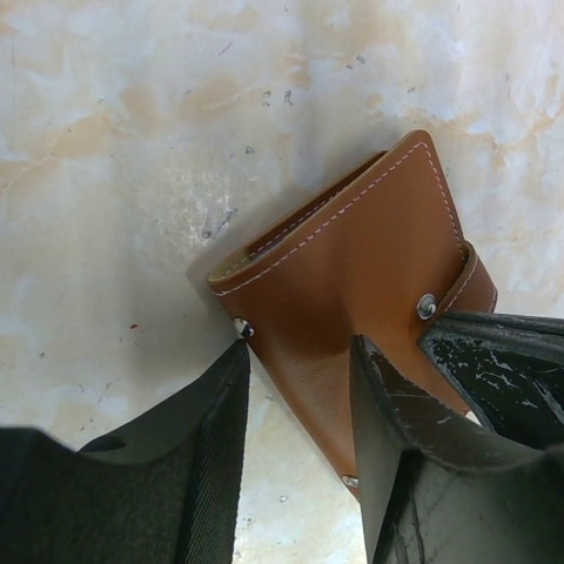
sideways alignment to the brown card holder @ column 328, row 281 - right: 8 millimetres
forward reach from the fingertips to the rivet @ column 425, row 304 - 18 millimetres
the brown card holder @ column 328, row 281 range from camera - 144 millimetres
